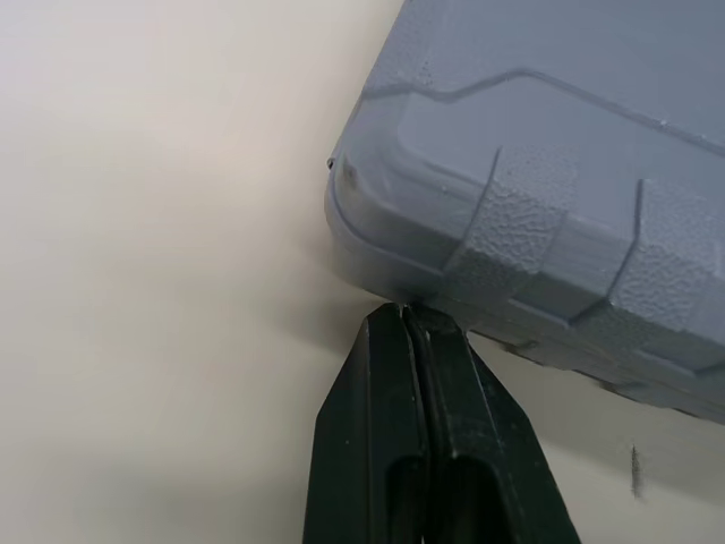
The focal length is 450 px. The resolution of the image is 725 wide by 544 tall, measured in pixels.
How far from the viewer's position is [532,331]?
7.8 cm

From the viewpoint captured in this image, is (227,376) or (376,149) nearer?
(376,149)

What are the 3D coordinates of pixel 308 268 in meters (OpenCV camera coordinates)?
(-0.012, -0.001, 0.098)

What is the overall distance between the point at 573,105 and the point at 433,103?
0.024m

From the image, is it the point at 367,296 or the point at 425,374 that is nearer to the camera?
the point at 425,374

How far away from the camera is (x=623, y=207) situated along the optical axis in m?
0.064

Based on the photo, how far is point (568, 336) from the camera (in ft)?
0.243

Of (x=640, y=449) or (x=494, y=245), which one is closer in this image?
(x=494, y=245)

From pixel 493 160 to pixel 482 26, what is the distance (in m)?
0.027

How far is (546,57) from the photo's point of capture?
0.074 metres

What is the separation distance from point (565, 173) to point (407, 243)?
0.025 meters

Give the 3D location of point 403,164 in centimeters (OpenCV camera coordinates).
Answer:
(0.5, -1.5, 6.2)

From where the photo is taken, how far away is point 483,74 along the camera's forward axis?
0.228 feet

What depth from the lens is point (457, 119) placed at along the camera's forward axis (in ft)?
0.213

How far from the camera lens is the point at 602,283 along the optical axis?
0.207 ft

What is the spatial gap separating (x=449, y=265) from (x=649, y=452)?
2.88 inches

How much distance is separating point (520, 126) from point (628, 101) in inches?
0.94

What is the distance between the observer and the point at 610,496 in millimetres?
95

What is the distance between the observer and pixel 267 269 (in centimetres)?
9.6

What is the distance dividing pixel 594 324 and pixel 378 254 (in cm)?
3.5

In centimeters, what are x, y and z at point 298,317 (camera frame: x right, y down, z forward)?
(-1.4, 0.9, 9.5)
